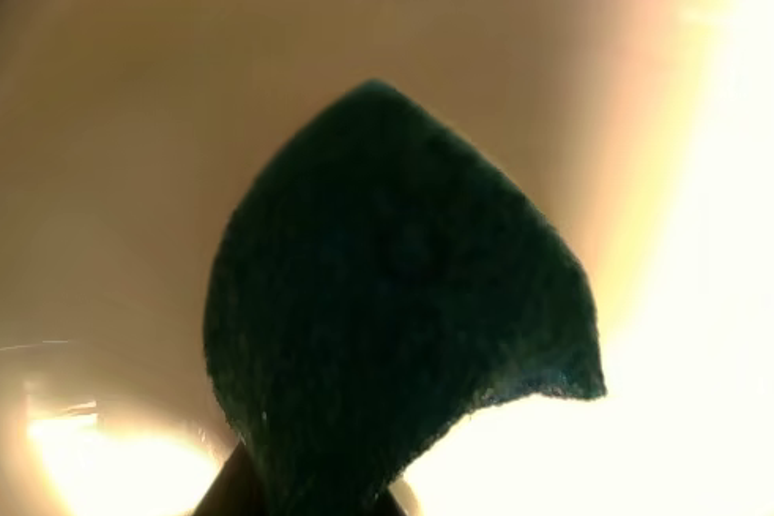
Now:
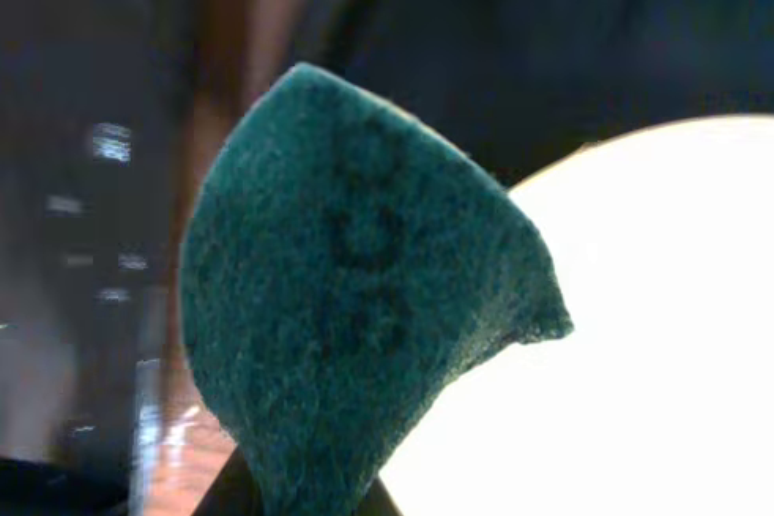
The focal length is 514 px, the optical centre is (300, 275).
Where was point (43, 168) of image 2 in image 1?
out of view
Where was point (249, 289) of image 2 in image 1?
moved
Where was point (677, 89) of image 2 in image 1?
out of view
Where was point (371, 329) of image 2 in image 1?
moved
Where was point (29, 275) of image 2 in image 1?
out of view
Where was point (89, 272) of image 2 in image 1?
out of view
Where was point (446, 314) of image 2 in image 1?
moved
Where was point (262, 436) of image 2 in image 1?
on the gripper
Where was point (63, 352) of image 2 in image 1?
out of view
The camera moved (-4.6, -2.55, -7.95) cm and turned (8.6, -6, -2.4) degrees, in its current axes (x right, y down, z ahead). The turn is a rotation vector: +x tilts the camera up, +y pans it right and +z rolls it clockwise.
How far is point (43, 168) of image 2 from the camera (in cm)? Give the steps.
Match in image 1: out of view, so can't triangulate
Depth by eye ≈ 14.9 cm
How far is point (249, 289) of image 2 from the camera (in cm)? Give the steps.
Match in image 1: it moved, so can't triangulate
Depth by eye ≈ 7.9 cm
